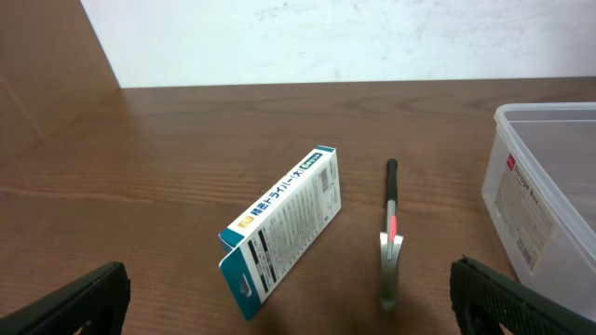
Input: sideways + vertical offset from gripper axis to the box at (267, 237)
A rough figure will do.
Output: left: 1 inch, then down: 3 inches
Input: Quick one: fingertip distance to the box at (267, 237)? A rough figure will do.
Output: 5 inches
